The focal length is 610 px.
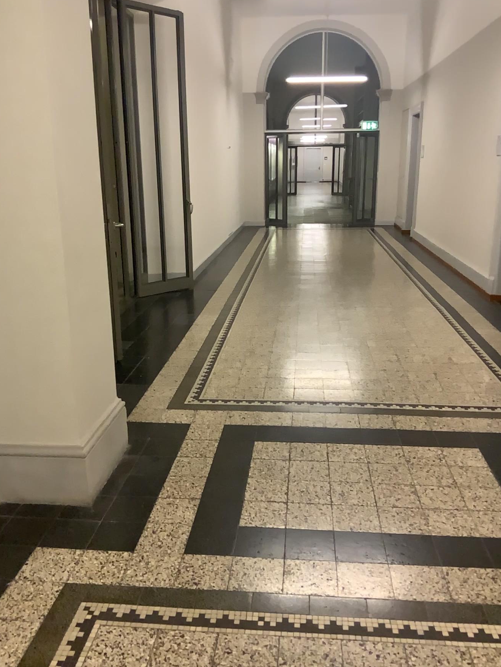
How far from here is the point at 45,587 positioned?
2241 mm

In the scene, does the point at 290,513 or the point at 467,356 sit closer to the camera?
the point at 290,513

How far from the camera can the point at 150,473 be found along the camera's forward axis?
3.05 meters

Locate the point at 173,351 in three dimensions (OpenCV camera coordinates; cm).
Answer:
(-61, 14, 486)

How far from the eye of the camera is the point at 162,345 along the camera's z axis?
4.96m

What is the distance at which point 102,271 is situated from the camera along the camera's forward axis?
9.63ft

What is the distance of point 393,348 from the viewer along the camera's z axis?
488cm

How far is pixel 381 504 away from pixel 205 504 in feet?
2.62

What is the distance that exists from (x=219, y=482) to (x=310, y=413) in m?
0.96

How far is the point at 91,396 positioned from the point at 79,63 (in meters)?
1.53

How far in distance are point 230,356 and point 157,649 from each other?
2901 millimetres

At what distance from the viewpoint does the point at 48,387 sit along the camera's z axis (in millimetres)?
2694

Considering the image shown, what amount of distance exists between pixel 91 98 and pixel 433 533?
246 centimetres

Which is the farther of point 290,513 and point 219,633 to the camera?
point 290,513

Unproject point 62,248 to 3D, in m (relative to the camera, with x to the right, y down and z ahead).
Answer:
(-0.79, -0.36, 2.53)

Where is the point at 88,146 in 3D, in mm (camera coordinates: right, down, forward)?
(-738, -853, 2737)

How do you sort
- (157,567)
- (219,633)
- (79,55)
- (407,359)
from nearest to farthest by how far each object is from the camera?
(219,633) < (157,567) < (79,55) < (407,359)

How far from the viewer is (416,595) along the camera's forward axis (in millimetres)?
2181

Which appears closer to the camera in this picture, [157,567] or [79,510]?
[157,567]

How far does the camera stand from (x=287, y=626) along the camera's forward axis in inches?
80.5

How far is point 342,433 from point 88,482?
56.6 inches

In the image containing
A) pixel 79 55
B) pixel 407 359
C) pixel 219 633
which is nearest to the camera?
pixel 219 633

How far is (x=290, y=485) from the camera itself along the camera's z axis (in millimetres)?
2941
